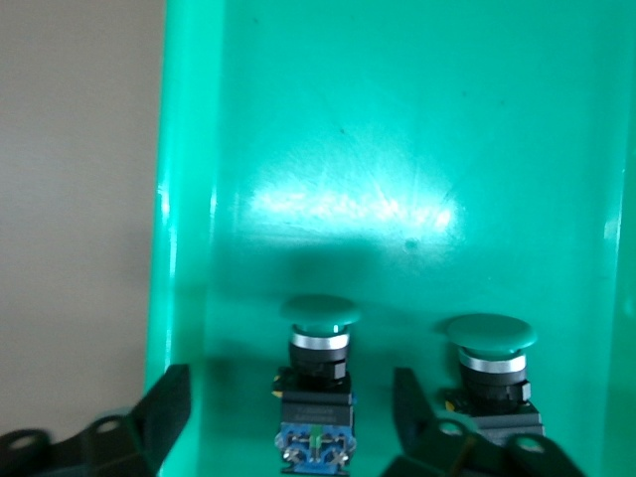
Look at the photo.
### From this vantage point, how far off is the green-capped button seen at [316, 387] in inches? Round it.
around 7 in

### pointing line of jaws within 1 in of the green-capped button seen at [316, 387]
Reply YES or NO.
YES

